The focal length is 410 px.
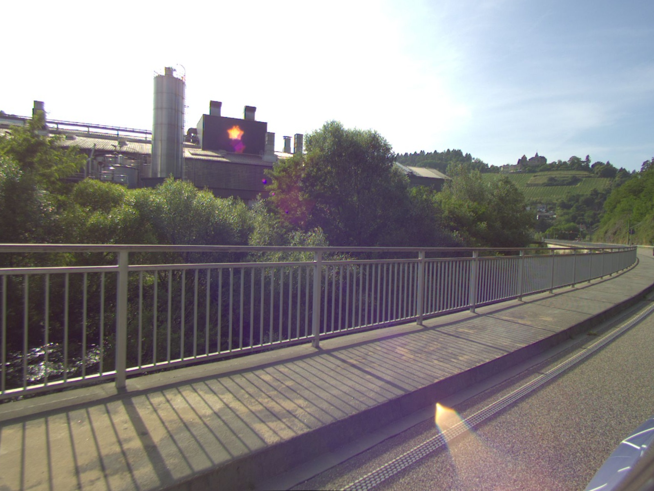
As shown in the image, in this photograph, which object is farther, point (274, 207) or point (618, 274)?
point (274, 207)

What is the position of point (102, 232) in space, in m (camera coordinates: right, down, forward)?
(-10.85, -0.62, 19.16)

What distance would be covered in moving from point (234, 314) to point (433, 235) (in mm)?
19940

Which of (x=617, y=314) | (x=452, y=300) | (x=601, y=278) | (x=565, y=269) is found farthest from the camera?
(x=601, y=278)

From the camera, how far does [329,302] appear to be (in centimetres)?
2476

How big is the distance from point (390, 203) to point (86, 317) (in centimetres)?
2415

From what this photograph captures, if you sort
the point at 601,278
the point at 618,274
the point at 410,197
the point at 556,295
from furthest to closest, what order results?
the point at 410,197 > the point at 618,274 > the point at 601,278 > the point at 556,295

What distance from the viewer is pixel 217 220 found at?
23439mm

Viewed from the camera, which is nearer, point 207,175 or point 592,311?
point 592,311

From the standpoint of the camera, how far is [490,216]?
6398cm

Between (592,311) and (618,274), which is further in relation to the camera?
(618,274)

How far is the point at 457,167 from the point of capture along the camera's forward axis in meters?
67.3

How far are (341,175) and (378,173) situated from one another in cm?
326

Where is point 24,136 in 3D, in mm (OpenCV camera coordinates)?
(-15526, -5377, 20141)

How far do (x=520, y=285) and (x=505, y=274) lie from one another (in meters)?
0.88

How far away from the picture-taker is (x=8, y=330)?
63.1 feet

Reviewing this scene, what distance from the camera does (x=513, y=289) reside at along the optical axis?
9.10 m

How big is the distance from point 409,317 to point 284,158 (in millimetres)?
17894

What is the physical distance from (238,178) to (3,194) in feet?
165

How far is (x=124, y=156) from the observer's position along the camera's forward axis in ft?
179

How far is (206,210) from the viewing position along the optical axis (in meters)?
23.6

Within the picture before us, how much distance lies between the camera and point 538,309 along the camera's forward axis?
8293 mm

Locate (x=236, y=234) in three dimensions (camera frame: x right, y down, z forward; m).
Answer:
(-5.90, -0.71, 25.99)
